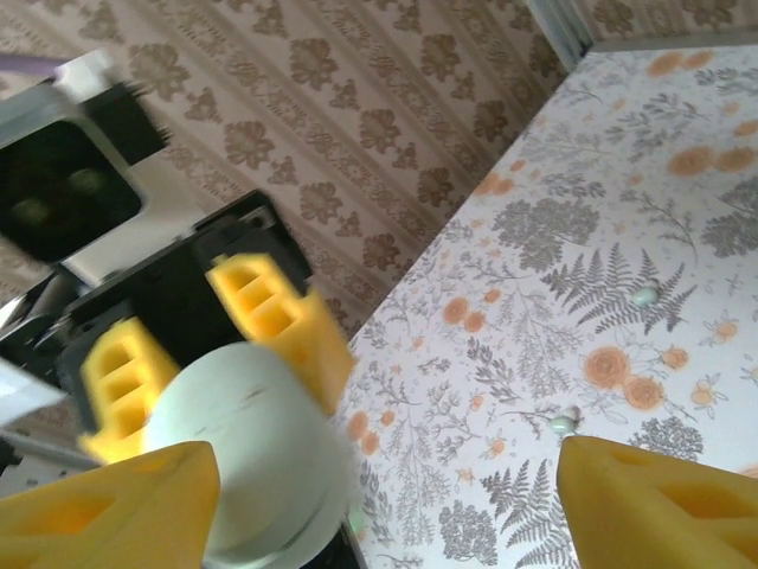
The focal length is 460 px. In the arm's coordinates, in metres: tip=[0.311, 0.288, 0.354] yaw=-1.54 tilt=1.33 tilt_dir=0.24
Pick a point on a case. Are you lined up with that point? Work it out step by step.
Case: pixel (243, 456)
Going straight down, the gripper lands: below the picture
Offset right in the picture ≈ -0.028 m
Offset up in the picture ≈ 0.004 m
Picture right, in the arm's axes = (cos(yaw), sin(yaw)) = (cos(-1.54), sin(-1.54)) = (0.031, -1.000)
Picture up, in the arm's axes = (-sin(yaw), cos(yaw)) = (1.000, 0.031)
Move = offset right · picture right + offset up · picture up = -0.028 · (0.031, -1.000) + 0.004 · (1.000, 0.031) = (0.003, 0.028) m
Goal = tip + move = (0.311, 0.288) + (0.003, 0.028) = (0.314, 0.316) m
Length of the move = √(0.003² + 0.028²) = 0.028 m
Lined up (within 0.02 m)? 0.028 ≥ 0.02, so no
